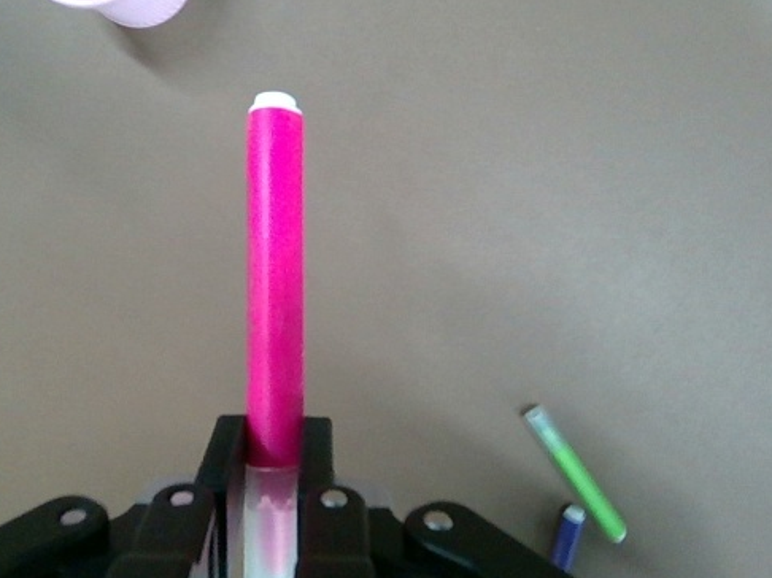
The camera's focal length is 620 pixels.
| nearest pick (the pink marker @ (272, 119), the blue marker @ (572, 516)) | The pink marker. |
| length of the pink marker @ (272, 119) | 9.3 cm. |
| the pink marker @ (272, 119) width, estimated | 1.3 cm. |
